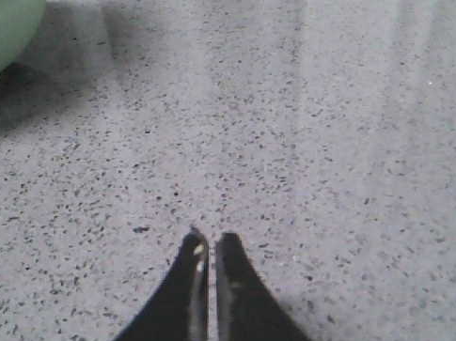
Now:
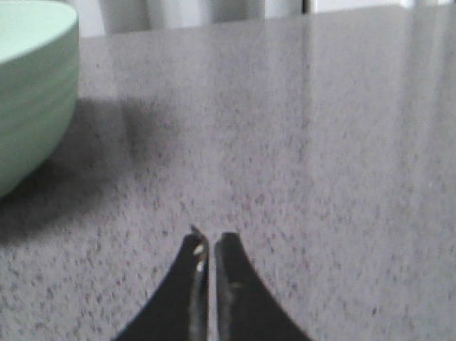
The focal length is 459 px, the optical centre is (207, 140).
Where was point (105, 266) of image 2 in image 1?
[84, 162]
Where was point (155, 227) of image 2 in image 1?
[137, 127]
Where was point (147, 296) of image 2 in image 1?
[128, 191]
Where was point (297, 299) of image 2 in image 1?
[286, 192]
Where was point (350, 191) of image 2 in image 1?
[344, 90]
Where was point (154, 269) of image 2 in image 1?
[135, 164]
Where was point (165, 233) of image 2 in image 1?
[148, 132]
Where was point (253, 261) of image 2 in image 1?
[240, 157]
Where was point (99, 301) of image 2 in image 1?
[77, 195]
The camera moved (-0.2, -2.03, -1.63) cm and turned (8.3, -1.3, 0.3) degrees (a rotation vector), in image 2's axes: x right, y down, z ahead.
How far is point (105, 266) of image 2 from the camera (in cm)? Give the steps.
Same point in image 1: (84, 162)
Lens distortion: small
Corrected for the turn = (84, 162) rotated by (-8.3, 1.3, -0.3) degrees = (93, 230)
Shift in y = 230 - 266 = -36 px
Pixels from centre = 230 - 140 = 90 px
Depth = (focal length * move down - pixels from centre * move ahead) / shift = (459 * (-2.03) - 90 * (-1.63)) / (-36) = (-931.77 - (-146.7)) / (-36) = -785.07 / (-36) = 21.8 cm
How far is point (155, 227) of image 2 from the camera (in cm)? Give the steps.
Same point in image 1: (137, 127)
Lens distortion: small
Corrected for the turn = (137, 127) rotated by (-8.3, 1.3, -0.3) degrees = (147, 194)
Shift in y = 194 - 227 = -33 px
Pixels from centre = 194 - 140 = 54 px
Depth = (focal length * move down - pixels from centre * move ahead) / shift = (459 * (-2.03) - 54 * (-1.63)) / (-33) = (-931.77 - (-88.02)) / (-33) = -843.75 / (-33) = 25.6 cm
